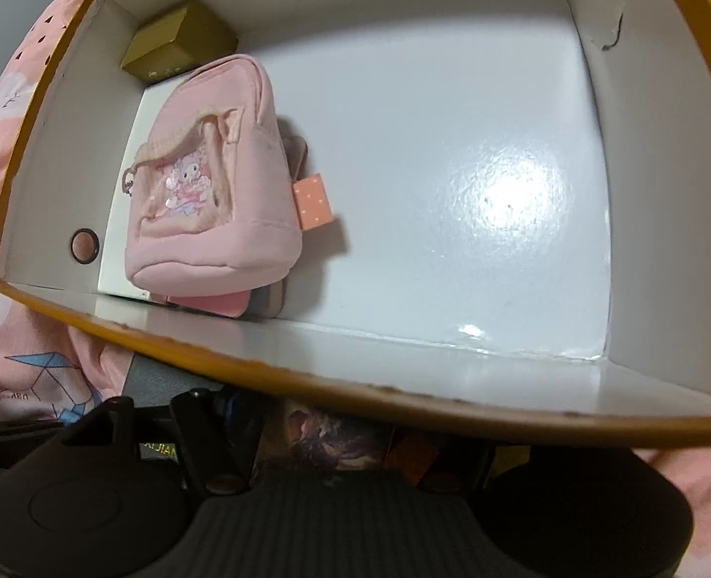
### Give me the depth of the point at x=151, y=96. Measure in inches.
8

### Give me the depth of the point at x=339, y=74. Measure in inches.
7

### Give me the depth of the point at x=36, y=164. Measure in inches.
6

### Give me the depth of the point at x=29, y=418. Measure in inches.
6

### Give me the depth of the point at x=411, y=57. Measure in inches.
7

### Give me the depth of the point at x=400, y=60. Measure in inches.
7

